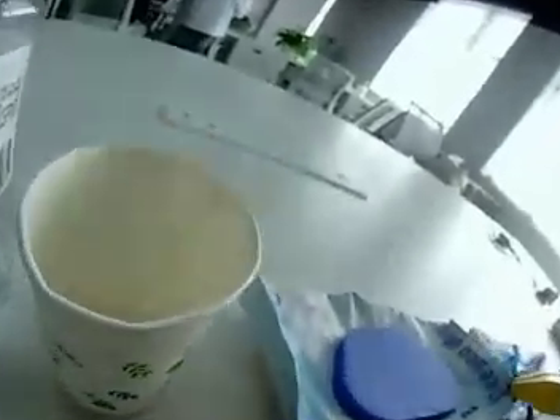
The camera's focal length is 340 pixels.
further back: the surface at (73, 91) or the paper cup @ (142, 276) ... the surface at (73, 91)
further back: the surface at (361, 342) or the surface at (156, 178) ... the surface at (361, 342)
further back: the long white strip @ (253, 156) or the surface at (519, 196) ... the surface at (519, 196)
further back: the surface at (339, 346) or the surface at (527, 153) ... the surface at (527, 153)
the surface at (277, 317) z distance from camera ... 0.17 m
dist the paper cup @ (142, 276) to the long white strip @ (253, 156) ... 0.28 m
